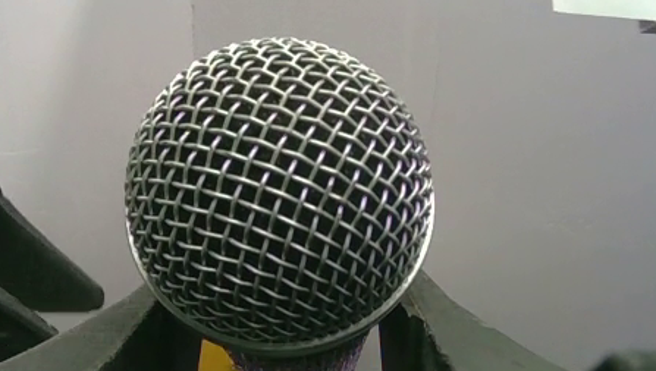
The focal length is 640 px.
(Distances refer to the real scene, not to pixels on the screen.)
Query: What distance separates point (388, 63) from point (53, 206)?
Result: 48.1 cm
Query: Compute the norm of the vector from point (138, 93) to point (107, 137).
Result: 8.1 cm
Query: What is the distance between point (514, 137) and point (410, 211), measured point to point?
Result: 64.2 cm
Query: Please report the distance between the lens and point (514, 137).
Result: 70.5 cm
